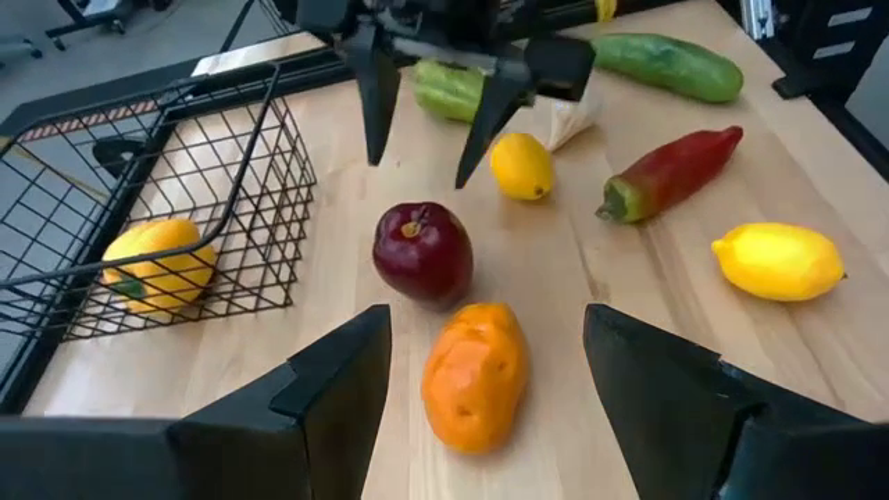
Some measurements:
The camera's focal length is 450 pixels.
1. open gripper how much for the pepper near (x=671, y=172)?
4.5 centimeters
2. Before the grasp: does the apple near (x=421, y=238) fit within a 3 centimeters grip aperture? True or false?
False
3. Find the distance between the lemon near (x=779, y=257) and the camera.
27.2 centimeters
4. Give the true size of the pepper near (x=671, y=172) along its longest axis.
13.8 centimeters
